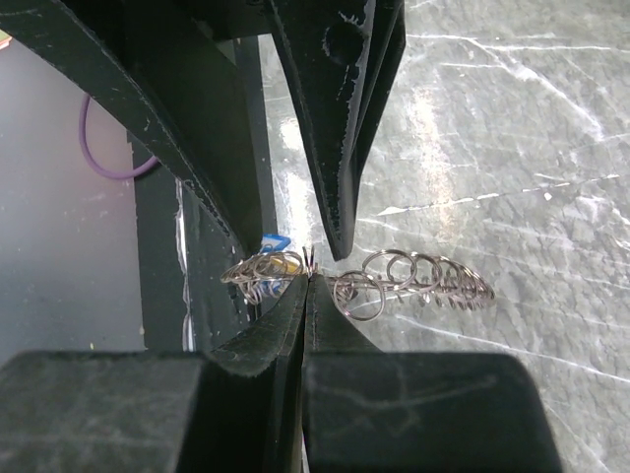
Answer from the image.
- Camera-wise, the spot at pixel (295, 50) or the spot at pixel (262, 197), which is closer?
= spot at pixel (295, 50)
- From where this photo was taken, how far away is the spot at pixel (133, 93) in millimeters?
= 90
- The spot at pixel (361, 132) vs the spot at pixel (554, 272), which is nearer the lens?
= spot at pixel (361, 132)
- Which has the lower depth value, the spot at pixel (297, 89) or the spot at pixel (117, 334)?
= spot at pixel (297, 89)
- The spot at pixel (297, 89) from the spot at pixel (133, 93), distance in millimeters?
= 39
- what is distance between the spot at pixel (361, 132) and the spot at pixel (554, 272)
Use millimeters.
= 286
